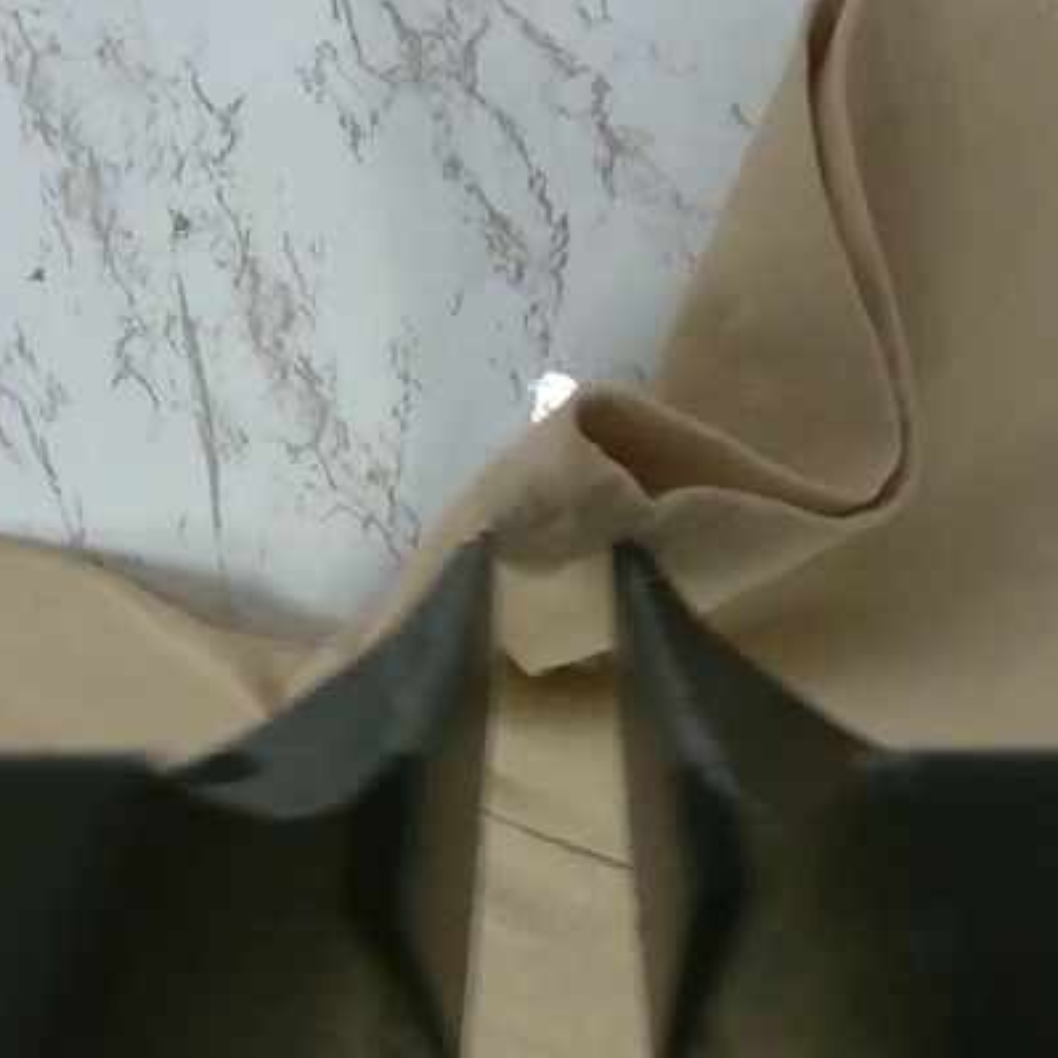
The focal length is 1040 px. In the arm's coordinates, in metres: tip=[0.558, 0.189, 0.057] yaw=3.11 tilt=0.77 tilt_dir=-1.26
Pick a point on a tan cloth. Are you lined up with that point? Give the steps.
Tan cloth: pixel (1022, 441)
Where the gripper would land if lowered vertically: (565, 557)
Gap right in the picture ≈ 0.066 m
Gap up in the picture ≈ 0.016 m
Picture right, in the arm's axes = (cos(yaw), sin(yaw)) = (cos(3.11), sin(3.11)) = (-1.000, 0.032)
Picture up, in the arm's axes = (-sin(yaw), cos(yaw)) = (-0.032, -1.000)
Move = gap right * picture right + gap up * picture up = 0.066 * (-1.000, 0.032) + 0.016 * (-0.032, -1.000) = (-0.067, -0.014) m
Target = tip + move = (0.558, 0.189) + (-0.067, -0.014) = (0.491, 0.175) m
Distance to move = sqrt((-0.067)^2 + (-0.014)^2) = 0.068 m
Lined up (within 0.02 m)? 0.068 >= 0.02, so no
